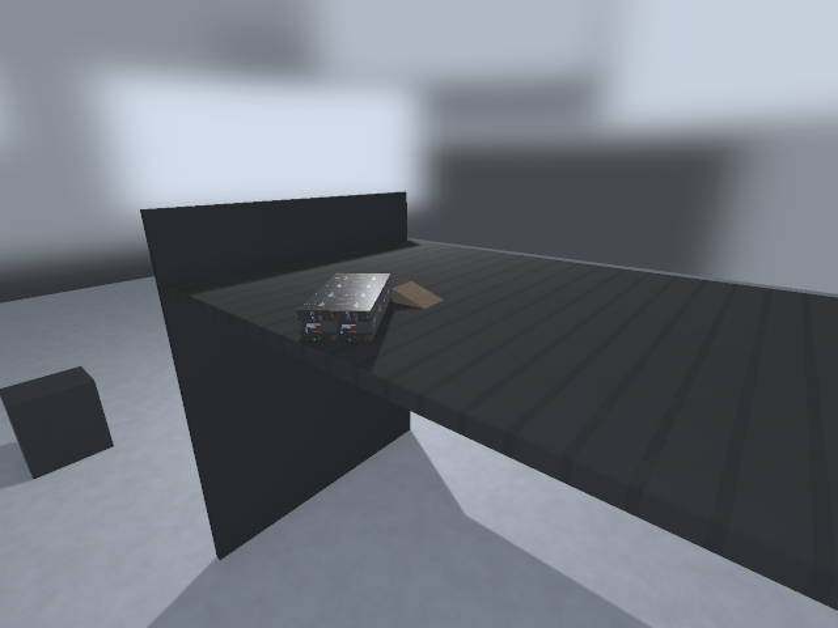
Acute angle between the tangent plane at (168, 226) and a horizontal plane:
90 degrees
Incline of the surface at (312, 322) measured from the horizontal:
90 degrees
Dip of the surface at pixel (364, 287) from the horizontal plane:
0 degrees
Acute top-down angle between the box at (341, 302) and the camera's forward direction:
4 degrees
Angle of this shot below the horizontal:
19 degrees
